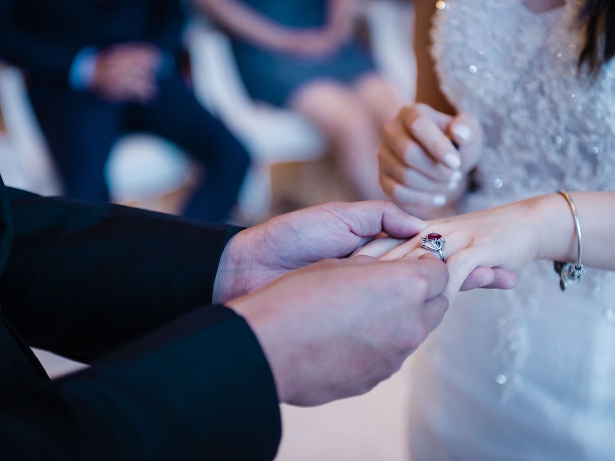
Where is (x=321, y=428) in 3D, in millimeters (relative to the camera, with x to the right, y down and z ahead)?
(44, 607, 1688)

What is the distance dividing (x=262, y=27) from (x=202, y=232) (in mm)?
2243

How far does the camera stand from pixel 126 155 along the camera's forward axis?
2.42m

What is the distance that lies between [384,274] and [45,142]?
216 centimetres

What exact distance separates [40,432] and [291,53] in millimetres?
2617

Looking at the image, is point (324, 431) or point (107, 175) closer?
point (324, 431)

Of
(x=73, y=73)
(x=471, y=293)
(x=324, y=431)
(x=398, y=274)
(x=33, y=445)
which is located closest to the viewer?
(x=33, y=445)

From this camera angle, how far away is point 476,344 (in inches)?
41.0

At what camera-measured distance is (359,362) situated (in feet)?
1.86

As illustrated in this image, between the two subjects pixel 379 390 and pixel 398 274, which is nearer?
pixel 398 274

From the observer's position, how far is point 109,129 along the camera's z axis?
2309 millimetres

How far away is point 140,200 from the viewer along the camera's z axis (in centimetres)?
294

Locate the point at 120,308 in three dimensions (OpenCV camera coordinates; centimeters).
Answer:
(-27, 11, 79)

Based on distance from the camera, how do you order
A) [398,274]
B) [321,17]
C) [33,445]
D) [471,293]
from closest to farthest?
[33,445] < [398,274] < [471,293] < [321,17]

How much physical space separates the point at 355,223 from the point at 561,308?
41 centimetres

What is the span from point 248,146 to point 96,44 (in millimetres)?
800

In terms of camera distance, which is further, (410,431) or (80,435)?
(410,431)

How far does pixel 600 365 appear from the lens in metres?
0.91

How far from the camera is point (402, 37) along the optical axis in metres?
3.42

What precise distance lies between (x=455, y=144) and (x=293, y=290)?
1.51 feet

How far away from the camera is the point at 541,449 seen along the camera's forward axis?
97cm

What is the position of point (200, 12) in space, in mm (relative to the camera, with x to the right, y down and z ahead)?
(-541, -1108, 2817)

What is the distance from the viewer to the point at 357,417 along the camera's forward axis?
173cm
